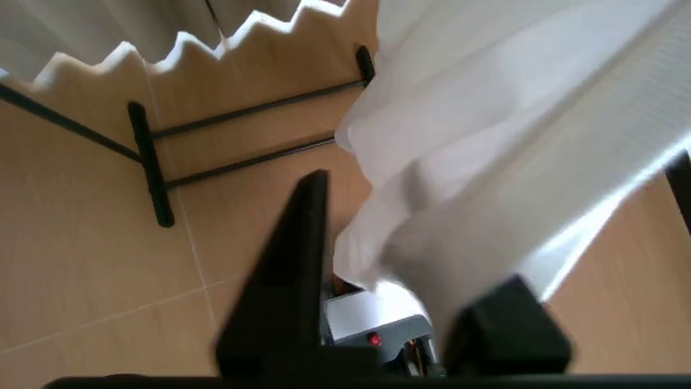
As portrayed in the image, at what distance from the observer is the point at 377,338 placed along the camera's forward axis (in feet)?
2.797

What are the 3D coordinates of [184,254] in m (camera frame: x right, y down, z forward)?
(-0.485, 0.179, 1.066)

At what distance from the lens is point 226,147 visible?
111.8cm

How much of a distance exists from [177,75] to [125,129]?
235mm

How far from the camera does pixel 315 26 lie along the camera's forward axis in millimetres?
1200

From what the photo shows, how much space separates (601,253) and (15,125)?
1961mm

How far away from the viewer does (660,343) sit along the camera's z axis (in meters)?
1.206

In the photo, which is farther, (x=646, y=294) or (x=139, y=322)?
(x=646, y=294)

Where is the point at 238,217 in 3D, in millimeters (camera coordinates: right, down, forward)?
(-329, 69, 1099)

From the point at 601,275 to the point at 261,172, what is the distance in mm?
1218

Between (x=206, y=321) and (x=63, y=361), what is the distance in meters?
0.403

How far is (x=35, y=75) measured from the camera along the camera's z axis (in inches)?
41.05

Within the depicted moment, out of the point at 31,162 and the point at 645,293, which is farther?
the point at 645,293

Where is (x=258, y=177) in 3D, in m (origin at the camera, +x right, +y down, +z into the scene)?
(-0.269, -0.057, 1.120)

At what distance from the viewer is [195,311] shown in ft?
3.442

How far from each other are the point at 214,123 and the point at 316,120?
0.328m

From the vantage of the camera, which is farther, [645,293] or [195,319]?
[645,293]

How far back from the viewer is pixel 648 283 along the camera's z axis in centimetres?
123.1

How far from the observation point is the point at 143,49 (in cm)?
103.0

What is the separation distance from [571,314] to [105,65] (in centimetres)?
173.7

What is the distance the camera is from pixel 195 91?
112.7 centimetres
